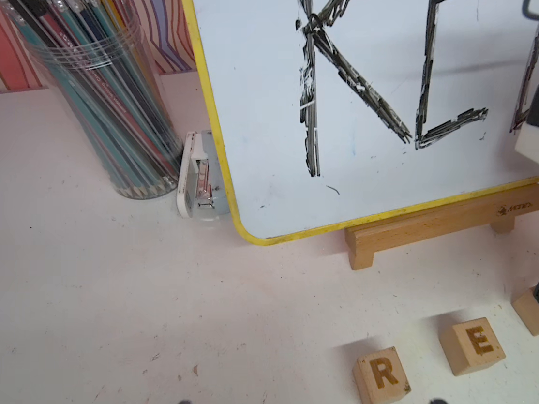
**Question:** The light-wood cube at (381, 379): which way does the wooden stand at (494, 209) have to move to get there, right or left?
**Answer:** Left.

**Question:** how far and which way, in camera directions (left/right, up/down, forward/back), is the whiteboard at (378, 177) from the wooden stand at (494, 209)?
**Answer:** Left: 0.104 m, then up: 0.022 m, then back: 0.023 m.

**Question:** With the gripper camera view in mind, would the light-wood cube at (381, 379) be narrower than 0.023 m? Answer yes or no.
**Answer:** No.

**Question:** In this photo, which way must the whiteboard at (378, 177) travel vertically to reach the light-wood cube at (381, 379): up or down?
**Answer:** Down.

